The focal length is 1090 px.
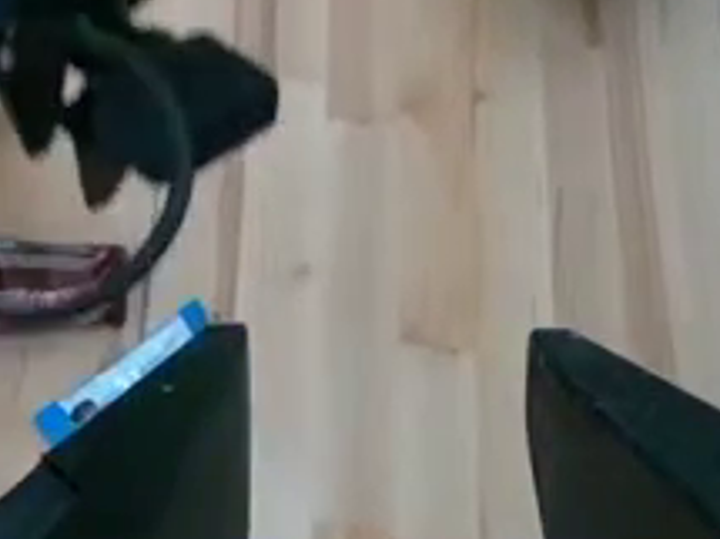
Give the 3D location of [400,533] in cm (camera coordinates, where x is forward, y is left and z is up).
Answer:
(54.0, -1.8, -12.8)

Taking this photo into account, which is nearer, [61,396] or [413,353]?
[61,396]

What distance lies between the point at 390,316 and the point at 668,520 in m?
0.496

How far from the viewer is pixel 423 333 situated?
0.577 meters

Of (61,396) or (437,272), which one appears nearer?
(61,396)

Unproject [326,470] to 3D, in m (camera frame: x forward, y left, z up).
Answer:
(0.537, 0.017, -0.097)

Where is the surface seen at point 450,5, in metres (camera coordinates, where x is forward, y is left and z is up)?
(0.651, -0.054, 0.160)

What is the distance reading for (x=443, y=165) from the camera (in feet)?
2.011

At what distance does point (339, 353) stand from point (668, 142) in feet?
0.846

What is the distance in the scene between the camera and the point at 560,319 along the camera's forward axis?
0.607m

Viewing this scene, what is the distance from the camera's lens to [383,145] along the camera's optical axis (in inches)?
23.76

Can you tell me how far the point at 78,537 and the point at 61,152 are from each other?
19.73 inches

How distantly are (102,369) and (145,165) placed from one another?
0.176 metres

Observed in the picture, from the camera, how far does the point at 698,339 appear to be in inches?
24.87

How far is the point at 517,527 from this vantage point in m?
0.561

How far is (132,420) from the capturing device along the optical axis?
83mm

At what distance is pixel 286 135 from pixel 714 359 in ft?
0.899

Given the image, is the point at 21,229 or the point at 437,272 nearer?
the point at 21,229

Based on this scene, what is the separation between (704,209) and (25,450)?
0.415 meters

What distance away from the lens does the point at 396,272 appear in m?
0.583

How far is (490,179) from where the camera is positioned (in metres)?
0.621
